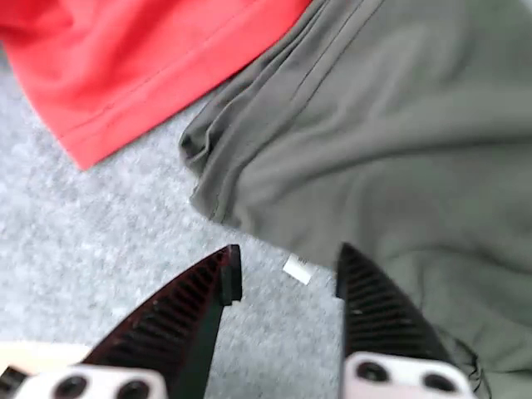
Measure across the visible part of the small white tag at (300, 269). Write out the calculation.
True size ≈ 1.8 cm
Edges: (285, 261), (311, 276)
Size in pixels = sqrt((311 - 285)^2 + (276 - 261)^2) = 30 px
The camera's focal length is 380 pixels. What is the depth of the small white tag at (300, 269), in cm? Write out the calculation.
Distance from the camera = focal length * true size / size in pixels = 380 * 1.8 / 30 = 22.8 cm
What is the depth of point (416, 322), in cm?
9.1
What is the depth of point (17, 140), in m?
0.178
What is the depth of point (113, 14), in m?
0.136
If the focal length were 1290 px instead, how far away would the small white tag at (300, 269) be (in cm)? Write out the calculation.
Distance from the camera = focal length * true size / size in pixels = 1290 * 1.8 / 30 = 77.4 cm
